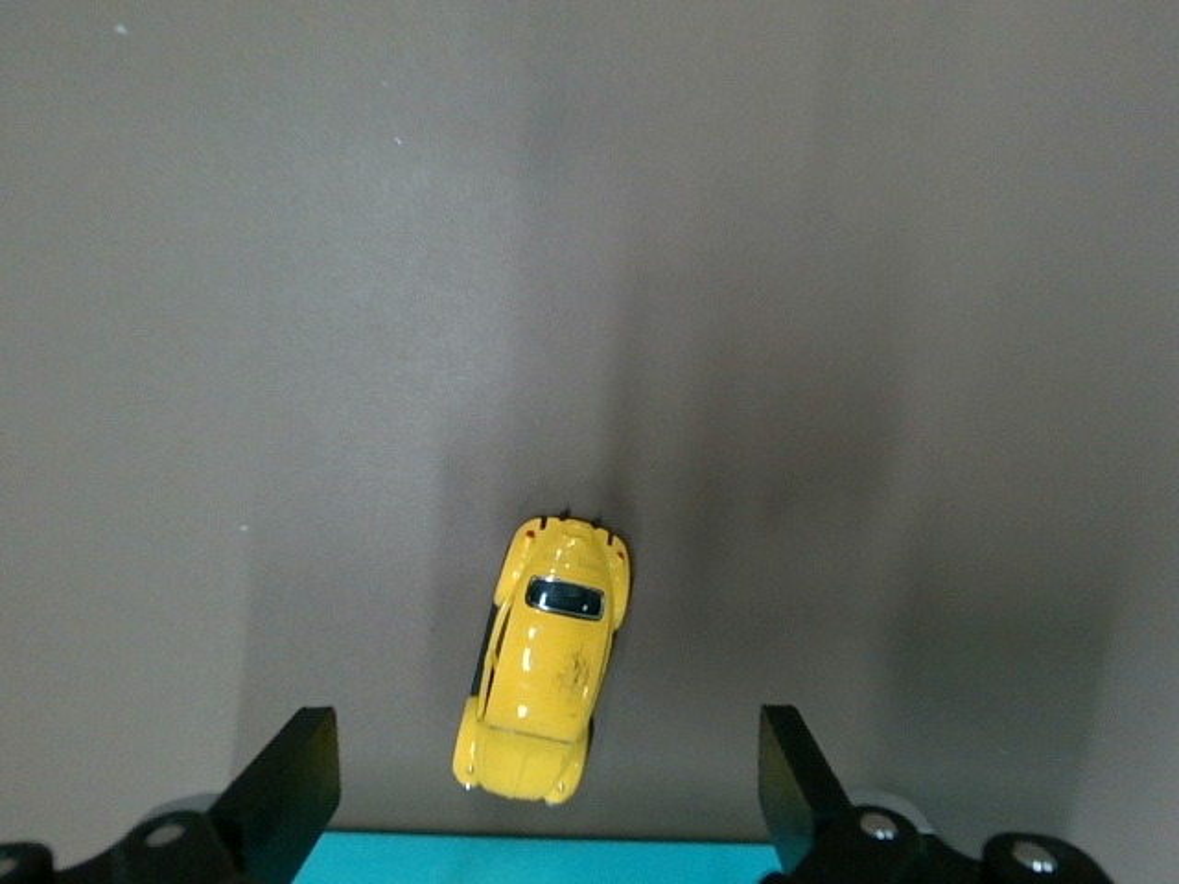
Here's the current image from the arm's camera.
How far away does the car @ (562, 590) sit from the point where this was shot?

23.6cm.

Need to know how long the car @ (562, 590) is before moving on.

10.2cm.

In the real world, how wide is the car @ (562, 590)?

4.3cm.

